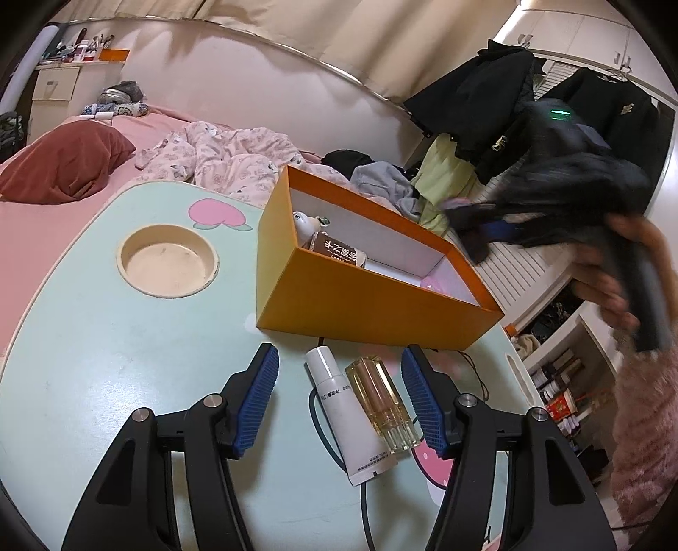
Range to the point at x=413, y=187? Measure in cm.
The point at x=413, y=187 sits 129.2cm from the camera.
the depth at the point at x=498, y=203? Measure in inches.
The depth of the point at x=498, y=203 is 6.2in.
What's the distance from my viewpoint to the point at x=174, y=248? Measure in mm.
In this image, the depth of the point at x=174, y=248 is roughly 184mm.
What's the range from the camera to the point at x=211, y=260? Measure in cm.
The range from the camera to the point at x=211, y=260 is 18.9cm.
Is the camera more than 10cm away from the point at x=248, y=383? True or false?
false
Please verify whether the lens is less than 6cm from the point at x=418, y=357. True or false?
false
